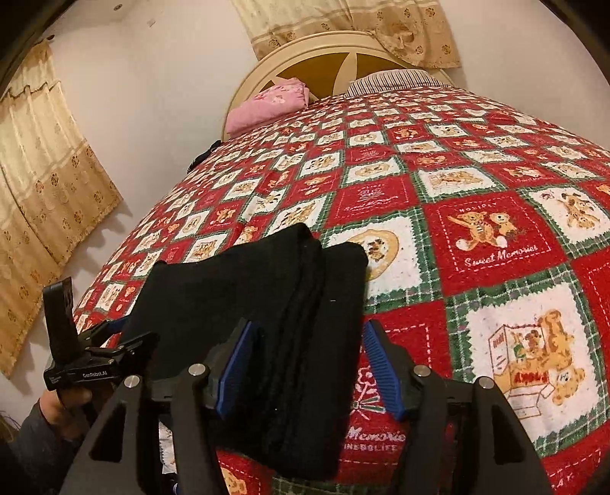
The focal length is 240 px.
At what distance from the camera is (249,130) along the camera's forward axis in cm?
129.8

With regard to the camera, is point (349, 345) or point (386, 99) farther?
point (386, 99)

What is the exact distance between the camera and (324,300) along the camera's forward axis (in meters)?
0.131

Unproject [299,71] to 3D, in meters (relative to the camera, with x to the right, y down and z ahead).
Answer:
(-0.058, -1.373, 1.269)

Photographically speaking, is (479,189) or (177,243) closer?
(479,189)

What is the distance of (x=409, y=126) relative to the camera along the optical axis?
42.8cm

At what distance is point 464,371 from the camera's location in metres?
0.078

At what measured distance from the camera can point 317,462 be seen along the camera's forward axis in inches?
2.93

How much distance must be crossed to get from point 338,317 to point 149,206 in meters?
1.951

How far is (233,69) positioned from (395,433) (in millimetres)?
2097

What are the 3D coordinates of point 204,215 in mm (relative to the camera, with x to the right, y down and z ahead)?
(-213, -98, 446)

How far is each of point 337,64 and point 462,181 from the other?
165.8cm

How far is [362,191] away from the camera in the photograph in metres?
0.248

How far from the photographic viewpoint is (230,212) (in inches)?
16.07

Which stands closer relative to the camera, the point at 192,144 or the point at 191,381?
the point at 191,381

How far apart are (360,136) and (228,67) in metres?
1.693

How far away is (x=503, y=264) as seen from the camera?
0.100 metres
